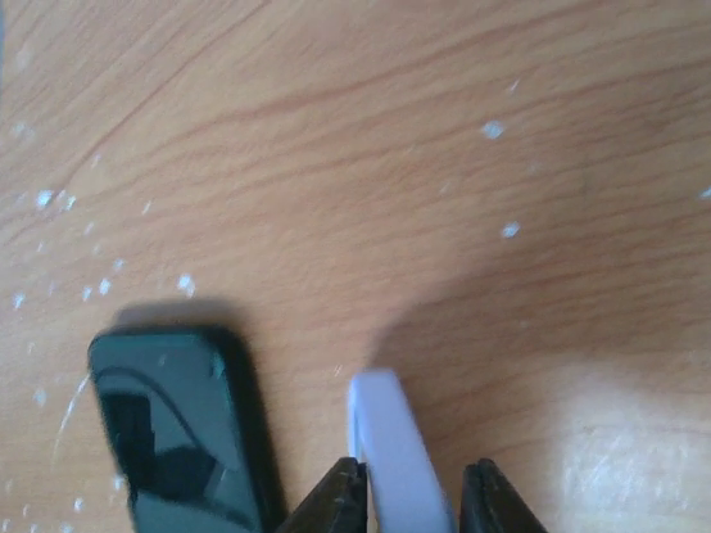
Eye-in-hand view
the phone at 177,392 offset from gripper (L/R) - left: 3 in
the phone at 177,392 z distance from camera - 7 in
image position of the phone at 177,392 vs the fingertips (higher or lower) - higher
